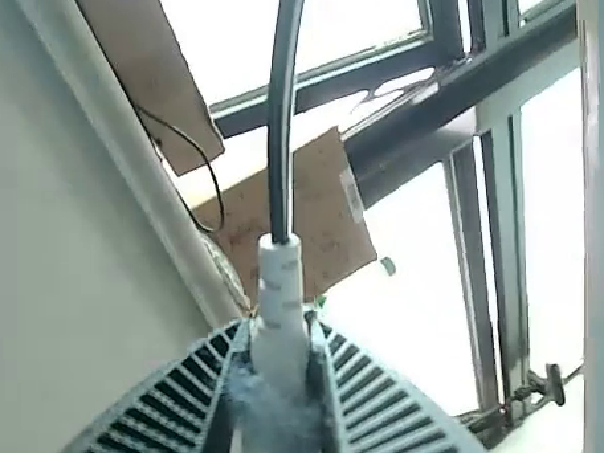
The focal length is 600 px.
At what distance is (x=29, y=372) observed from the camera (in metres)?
0.481

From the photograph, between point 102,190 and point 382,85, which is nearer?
point 102,190

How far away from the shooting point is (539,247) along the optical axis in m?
1.136

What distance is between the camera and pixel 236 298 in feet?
1.666

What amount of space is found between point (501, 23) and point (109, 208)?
0.661 m

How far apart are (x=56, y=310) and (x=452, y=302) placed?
833mm

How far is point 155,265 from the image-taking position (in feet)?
1.586

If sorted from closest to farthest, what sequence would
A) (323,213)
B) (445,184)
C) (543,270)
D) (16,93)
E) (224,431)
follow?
(224,431)
(16,93)
(323,213)
(445,184)
(543,270)

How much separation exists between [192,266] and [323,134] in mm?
178

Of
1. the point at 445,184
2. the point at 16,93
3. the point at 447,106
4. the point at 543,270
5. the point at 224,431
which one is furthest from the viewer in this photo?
the point at 543,270

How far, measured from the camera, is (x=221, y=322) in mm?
517

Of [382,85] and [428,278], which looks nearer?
[382,85]

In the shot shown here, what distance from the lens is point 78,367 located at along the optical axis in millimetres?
499

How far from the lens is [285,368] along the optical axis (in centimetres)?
11.3

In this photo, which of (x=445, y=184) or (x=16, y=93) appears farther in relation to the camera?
(x=445, y=184)

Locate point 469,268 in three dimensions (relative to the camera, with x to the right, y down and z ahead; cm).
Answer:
(30.7, 7.7, 109.9)

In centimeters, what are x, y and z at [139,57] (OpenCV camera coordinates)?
(-11.0, -11.4, 41.0)

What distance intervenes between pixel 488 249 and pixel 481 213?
0.265 feet

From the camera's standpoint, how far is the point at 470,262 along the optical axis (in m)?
1.092

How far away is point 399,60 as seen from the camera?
0.854m

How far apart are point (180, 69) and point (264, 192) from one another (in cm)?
15.3

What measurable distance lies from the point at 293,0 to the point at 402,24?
832 millimetres

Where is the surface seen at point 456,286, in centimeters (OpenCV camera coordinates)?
(29.1, 11.4, 112.9)
